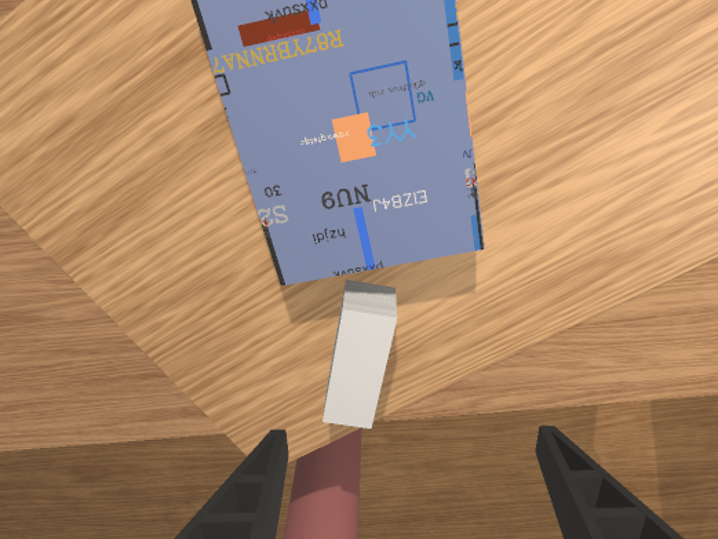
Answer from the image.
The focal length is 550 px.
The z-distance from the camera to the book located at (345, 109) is 13.5 inches.
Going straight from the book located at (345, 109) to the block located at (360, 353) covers 6.9 inches.
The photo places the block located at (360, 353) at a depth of 16.0 inches.
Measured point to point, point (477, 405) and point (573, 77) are 11.1 inches apart.
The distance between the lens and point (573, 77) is 14.4 inches.
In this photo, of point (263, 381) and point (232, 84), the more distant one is point (263, 381).
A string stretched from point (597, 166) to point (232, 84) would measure 10.1 inches.
